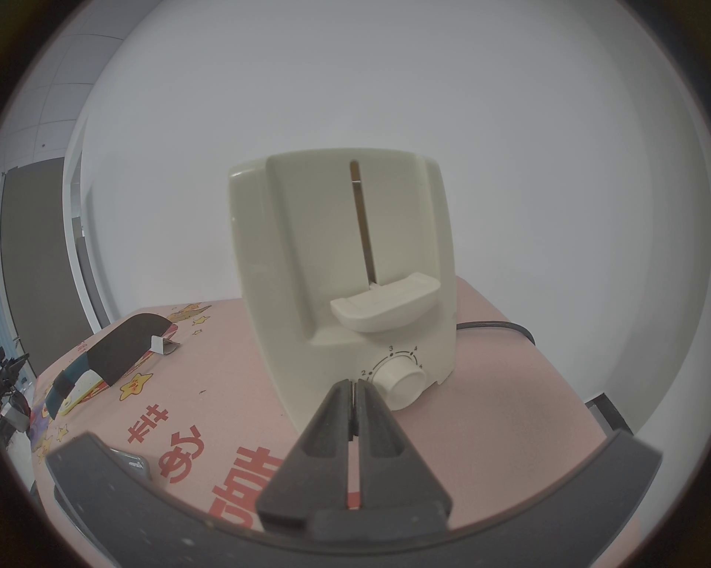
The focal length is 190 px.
Between the dial at pixel (400, 380) and the lever at pixel (383, 300), how far is it? -> around 4.5 cm
What's the 3D distance the surface at (512, 189) to the surface at (286, 367)? -> around 43.4 cm
If I drew a straight line from the surface at (232, 154) to the surface at (321, 185), how long would it be? -> around 43.1 cm
Please tell me whether the surface at (204, 277) or the dial at pixel (400, 380) is farther from the camera. -> the surface at (204, 277)
How much distance separates the camera from the lever at pixel (383, 300)? -> around 7.9 cm
Compare the depth of the surface at (286, 367) and the surface at (487, 256); which is closer to the camera? -> the surface at (286, 367)
how much farther is the surface at (232, 154) compared to the surface at (280, 231) -> around 25.4 cm
Report the depth value at the surface at (512, 189). -> around 27.5 cm
